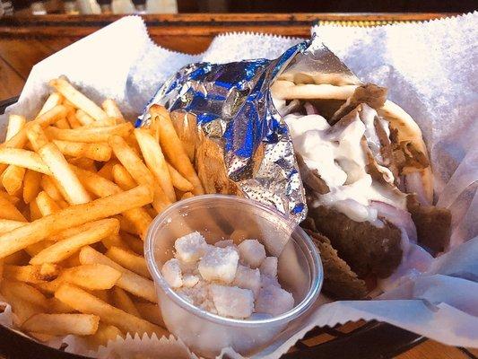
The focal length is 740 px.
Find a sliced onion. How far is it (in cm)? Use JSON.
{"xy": [396, 218], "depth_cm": 39.9}
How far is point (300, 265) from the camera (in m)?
0.370
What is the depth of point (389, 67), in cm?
46.3
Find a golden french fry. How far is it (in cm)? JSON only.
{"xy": [105, 311], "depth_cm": 34.9}
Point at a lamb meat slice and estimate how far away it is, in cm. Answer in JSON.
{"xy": [360, 241], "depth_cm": 38.8}
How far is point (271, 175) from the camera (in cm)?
39.5
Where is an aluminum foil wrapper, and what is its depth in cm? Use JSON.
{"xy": [252, 118], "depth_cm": 40.7}
